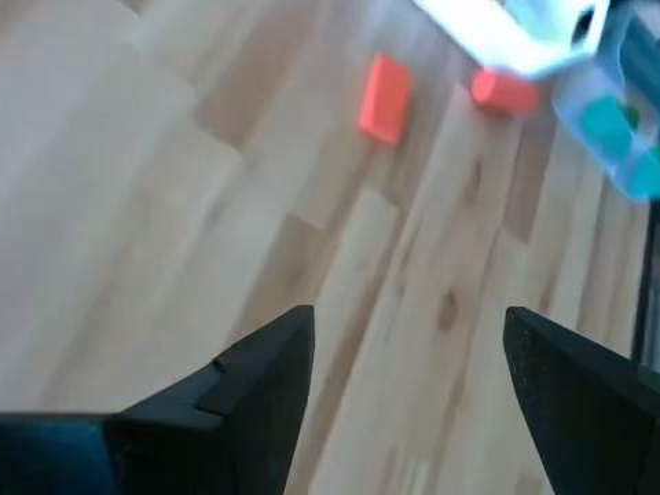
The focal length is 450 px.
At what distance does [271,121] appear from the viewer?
0.312 meters

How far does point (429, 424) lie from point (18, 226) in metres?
0.287

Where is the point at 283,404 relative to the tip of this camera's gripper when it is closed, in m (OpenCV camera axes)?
(-0.030, 0.009, -0.025)

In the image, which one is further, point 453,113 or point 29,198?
point 453,113

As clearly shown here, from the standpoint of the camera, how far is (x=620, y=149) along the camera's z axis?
17.45 inches

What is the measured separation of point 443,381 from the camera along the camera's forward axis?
0.339m

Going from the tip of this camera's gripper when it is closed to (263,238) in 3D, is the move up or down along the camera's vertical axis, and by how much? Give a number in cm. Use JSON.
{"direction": "up", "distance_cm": 2.6}

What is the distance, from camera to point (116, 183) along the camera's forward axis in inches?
10.46

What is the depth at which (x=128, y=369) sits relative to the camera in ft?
0.832

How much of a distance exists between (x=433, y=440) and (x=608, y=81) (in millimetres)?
368

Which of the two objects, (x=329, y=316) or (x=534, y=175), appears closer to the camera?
(x=329, y=316)

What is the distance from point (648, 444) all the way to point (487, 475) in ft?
1.112

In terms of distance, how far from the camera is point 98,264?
0.839ft

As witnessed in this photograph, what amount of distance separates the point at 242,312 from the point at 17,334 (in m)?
0.112

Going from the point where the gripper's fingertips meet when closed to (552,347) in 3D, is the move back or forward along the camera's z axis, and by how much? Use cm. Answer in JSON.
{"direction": "back", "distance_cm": 2.8}

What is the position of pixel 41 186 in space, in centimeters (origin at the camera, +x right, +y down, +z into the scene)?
(-15.1, -3.2, 25.1)

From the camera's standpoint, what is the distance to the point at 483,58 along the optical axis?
40.1 centimetres

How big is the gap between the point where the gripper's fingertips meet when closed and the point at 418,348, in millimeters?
238

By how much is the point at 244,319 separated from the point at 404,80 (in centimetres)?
21.9

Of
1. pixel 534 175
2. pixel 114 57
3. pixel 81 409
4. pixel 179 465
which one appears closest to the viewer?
pixel 179 465

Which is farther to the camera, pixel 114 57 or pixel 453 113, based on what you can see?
pixel 453 113

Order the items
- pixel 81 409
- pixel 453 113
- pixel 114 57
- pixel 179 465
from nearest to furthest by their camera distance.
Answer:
pixel 179 465, pixel 81 409, pixel 114 57, pixel 453 113

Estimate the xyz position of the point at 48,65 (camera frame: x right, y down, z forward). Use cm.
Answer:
(-15.4, -10.0, 26.1)

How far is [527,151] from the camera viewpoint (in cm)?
42.3

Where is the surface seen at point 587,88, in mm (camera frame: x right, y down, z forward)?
(258, -159, 419)

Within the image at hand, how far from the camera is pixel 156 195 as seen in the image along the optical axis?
0.274m

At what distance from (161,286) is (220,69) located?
14.7cm
